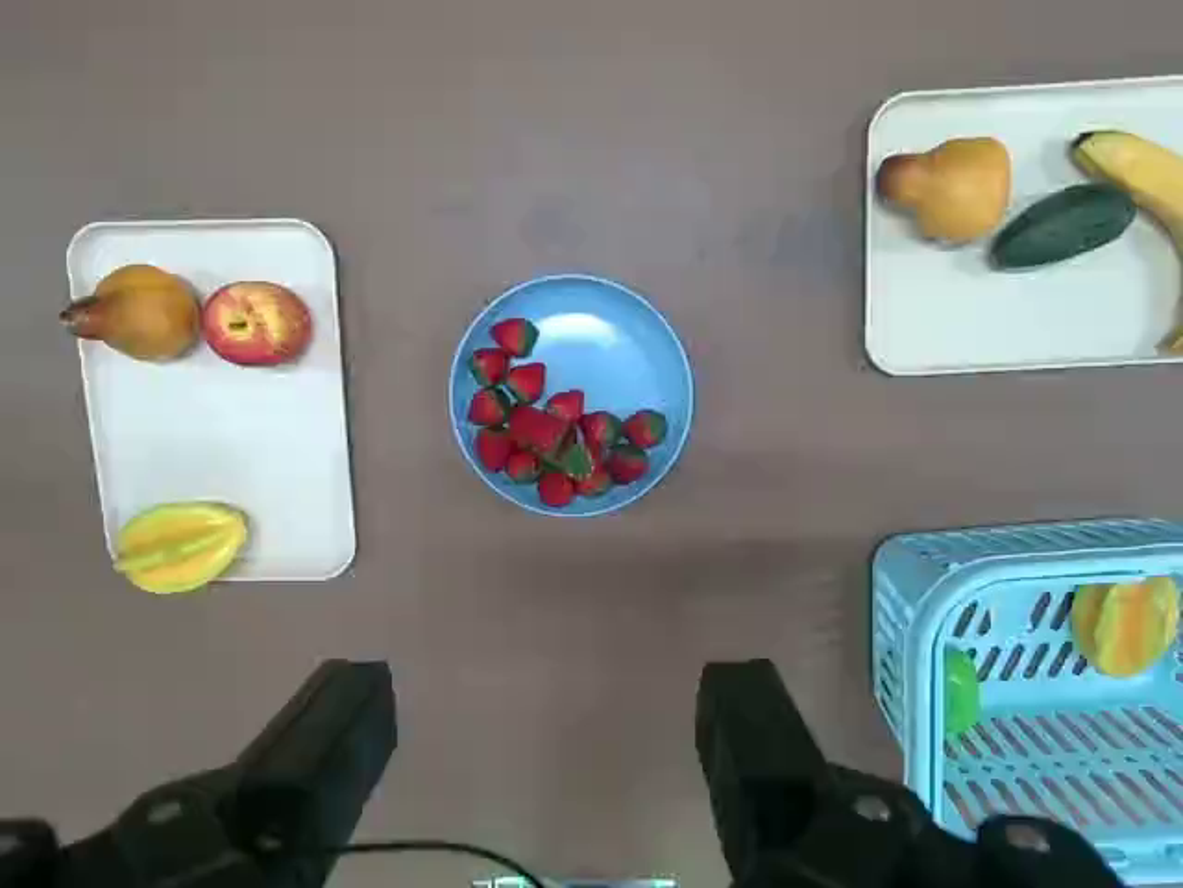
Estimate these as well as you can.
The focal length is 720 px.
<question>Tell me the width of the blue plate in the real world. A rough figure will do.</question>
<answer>198 mm</answer>
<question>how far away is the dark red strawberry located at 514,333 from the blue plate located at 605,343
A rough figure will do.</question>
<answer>76 mm</answer>
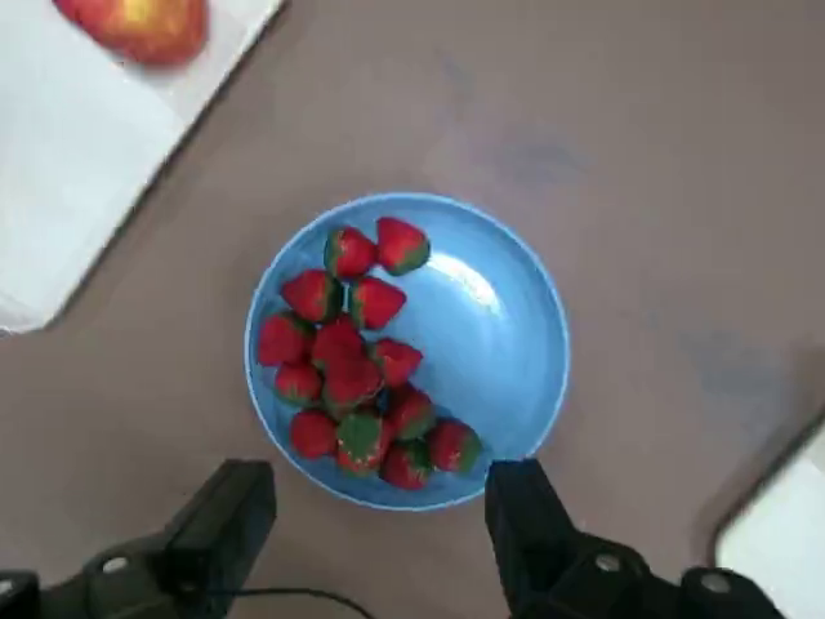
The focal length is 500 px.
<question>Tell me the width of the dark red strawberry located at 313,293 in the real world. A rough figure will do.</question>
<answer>32 mm</answer>
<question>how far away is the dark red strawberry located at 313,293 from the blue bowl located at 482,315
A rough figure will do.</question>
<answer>107 mm</answer>
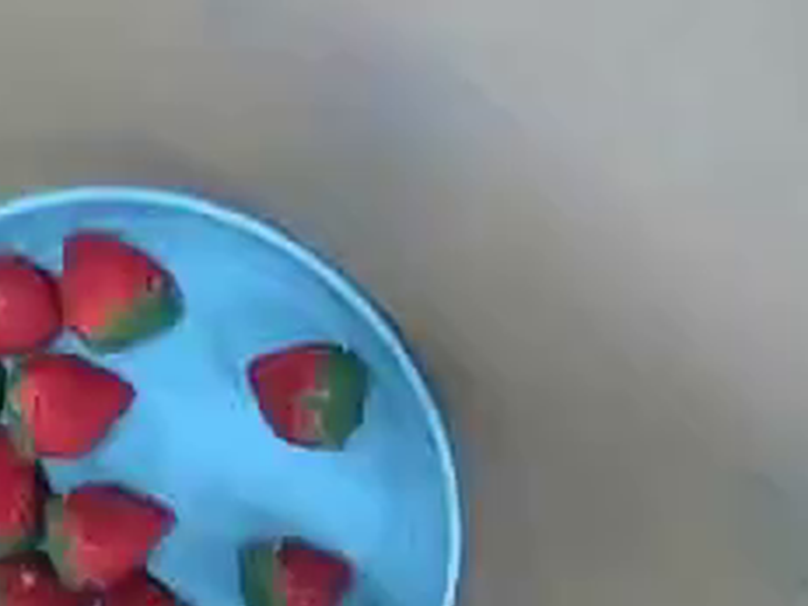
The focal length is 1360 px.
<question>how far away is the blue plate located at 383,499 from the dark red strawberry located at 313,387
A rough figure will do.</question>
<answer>51 mm</answer>
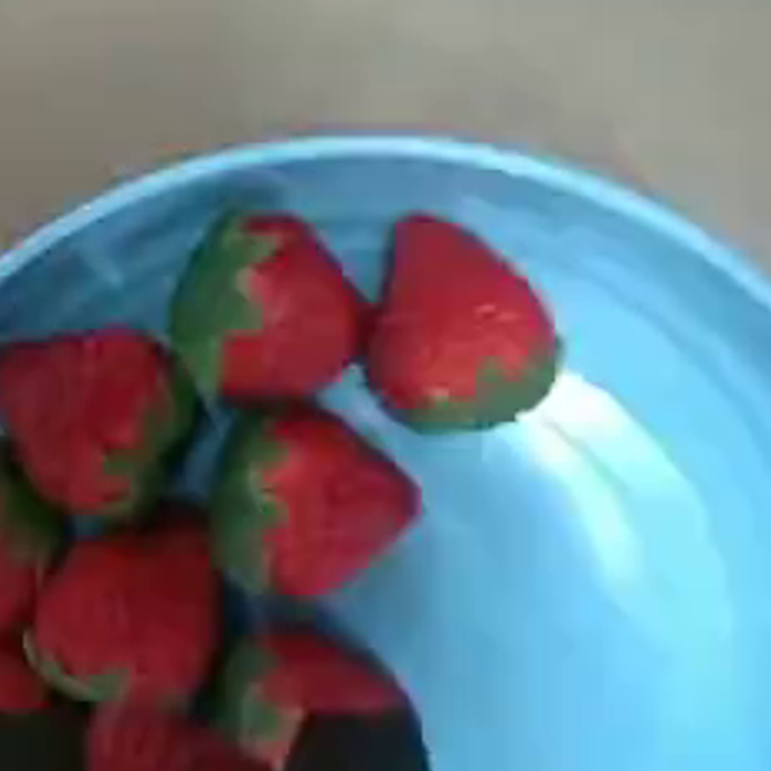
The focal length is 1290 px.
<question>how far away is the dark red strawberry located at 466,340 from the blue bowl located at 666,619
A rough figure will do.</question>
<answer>72 mm</answer>
